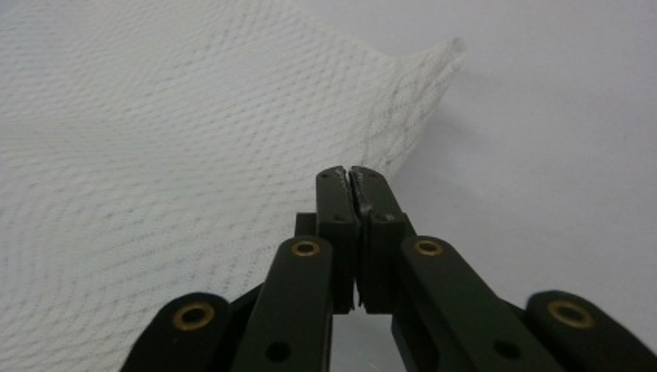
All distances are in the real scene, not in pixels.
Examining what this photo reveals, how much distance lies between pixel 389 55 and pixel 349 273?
5.18 inches

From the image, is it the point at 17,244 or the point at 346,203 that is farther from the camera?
the point at 17,244

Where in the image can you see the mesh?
[192,140]

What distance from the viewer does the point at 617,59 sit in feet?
0.495

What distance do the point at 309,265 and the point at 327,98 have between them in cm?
11.3

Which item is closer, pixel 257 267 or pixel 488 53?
pixel 257 267

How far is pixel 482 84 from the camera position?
0.158m

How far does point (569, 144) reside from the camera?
0.449 ft

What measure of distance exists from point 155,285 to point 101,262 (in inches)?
1.05

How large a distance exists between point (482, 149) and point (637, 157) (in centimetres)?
5.6

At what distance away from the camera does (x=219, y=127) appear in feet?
0.545

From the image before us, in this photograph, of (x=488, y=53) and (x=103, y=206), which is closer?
(x=103, y=206)

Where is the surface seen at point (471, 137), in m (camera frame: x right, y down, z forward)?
(0.062, -0.021, 0.146)

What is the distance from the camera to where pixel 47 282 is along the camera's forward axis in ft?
0.401

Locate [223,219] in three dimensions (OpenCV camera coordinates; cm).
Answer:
(-4.0, 1.3, 12.9)

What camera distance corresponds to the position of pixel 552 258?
11.9 cm

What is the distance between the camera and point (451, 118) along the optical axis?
0.152m

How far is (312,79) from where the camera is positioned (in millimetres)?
168
